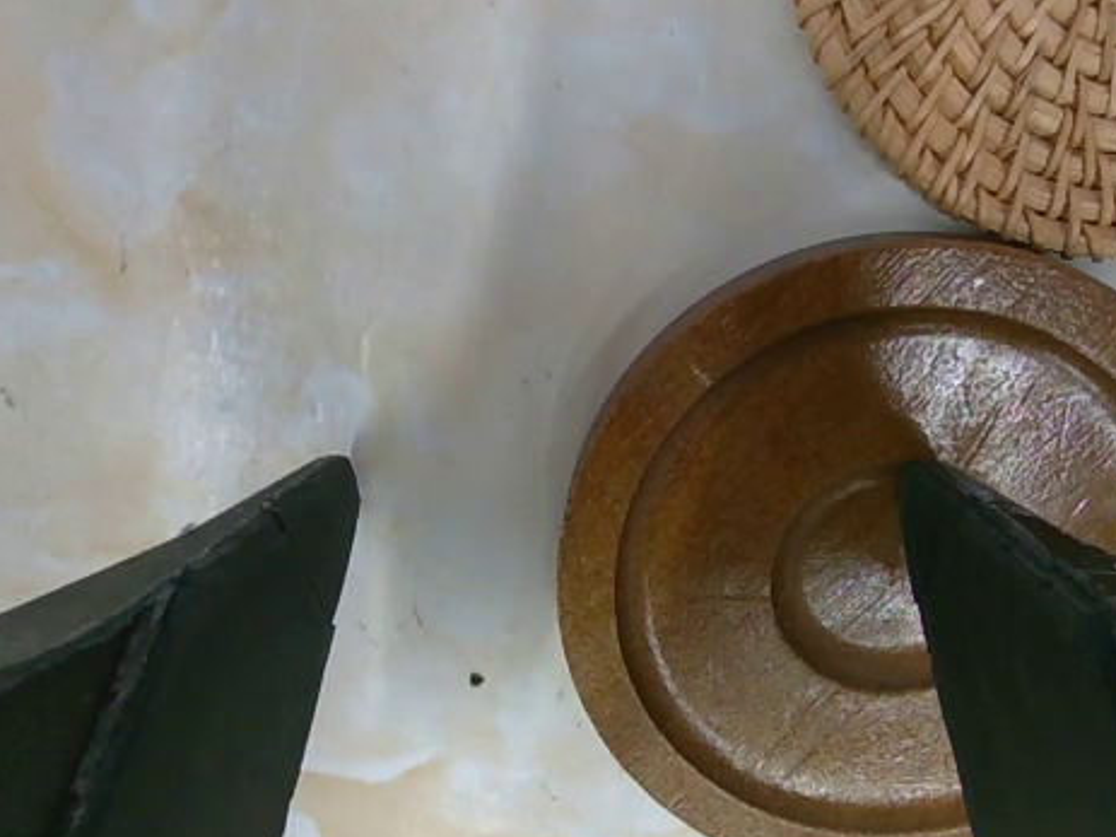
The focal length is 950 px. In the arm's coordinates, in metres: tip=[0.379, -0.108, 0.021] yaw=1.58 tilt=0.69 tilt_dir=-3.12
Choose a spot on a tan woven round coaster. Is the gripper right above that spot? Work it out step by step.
Tan woven round coaster: at (1088, 3)
Where the gripper would land: (628, 486)
Offset right in the picture ≈ 0.065 m
Offset up in the picture ≈ 0.071 m
Picture right, in the arm's axes = (cos(yaw), sin(yaw)) = (cos(1.58), sin(1.58)) = (-0.009, 1.000)
Picture up, in the arm's axes = (-sin(yaw), cos(yaw)) = (-1.000, -0.009)
Move = offset right · picture right + offset up · picture up = 0.065 · (-0.009, 1.000) + 0.071 · (-1.000, -0.009) = (-0.072, 0.064) m
New position = tip + move = (0.379, -0.108) + (-0.072, 0.064) = (0.307, -0.044) m
Distance to move = √((-0.072)² + 0.064²) = 0.096 m
Lined up (within 0.02 m)? 0.096 ≥ 0.02, so no
